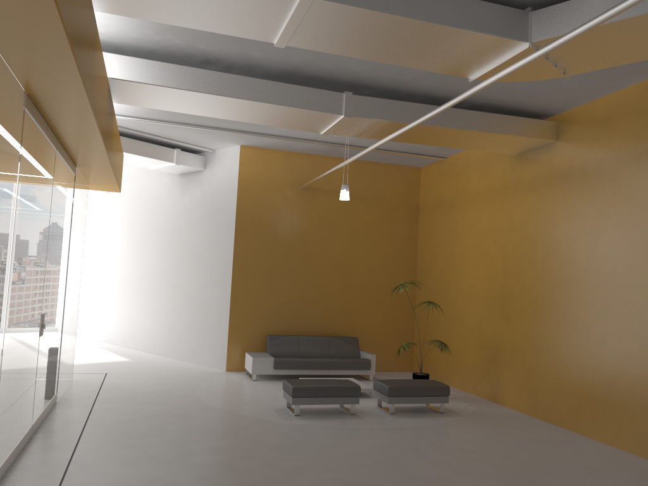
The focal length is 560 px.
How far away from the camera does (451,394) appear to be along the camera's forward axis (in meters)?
9.82

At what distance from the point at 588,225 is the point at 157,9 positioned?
19.6 ft

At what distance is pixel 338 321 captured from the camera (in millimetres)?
11717

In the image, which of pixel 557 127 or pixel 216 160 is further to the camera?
pixel 216 160

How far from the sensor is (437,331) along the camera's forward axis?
11269mm

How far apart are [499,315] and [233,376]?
494 centimetres

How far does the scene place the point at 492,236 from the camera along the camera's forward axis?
969 centimetres

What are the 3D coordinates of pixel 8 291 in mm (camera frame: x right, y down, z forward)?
(-2607, 400, 4638)

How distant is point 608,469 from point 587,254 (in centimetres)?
280

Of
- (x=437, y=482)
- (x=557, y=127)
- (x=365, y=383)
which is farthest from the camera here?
(x=365, y=383)

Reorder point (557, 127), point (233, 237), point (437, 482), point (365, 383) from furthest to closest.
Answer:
point (233, 237)
point (365, 383)
point (557, 127)
point (437, 482)

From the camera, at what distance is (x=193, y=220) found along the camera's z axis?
1217 centimetres

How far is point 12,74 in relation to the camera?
4.23m

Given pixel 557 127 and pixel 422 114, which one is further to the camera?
pixel 557 127

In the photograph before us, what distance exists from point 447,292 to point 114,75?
7.25 metres

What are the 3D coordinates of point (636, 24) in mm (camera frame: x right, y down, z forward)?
(2603, -1817, 4677)

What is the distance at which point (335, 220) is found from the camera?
11816 mm

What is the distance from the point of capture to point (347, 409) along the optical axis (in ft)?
26.7

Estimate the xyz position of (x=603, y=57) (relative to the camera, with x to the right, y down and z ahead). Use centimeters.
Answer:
(266, -177, 534)

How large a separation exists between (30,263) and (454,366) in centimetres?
769

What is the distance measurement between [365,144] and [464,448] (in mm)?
6040

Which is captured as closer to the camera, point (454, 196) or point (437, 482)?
point (437, 482)

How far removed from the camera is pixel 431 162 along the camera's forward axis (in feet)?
39.3
